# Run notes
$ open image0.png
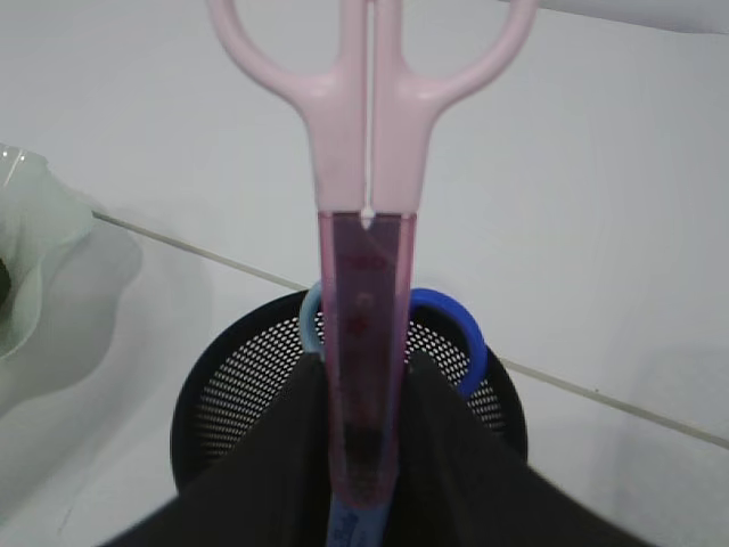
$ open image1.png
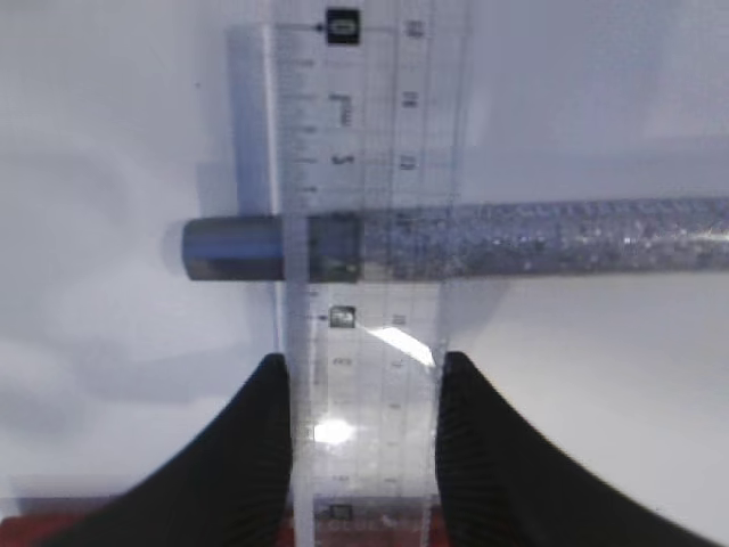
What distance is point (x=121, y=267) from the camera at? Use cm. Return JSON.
{"estimate_cm": 11.7}
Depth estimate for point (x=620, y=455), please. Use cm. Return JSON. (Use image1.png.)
{"estimate_cm": 13.9}
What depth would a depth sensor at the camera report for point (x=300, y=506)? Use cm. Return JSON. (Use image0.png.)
{"estimate_cm": 7.5}
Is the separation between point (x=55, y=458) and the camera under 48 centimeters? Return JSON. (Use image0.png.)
{"estimate": true}
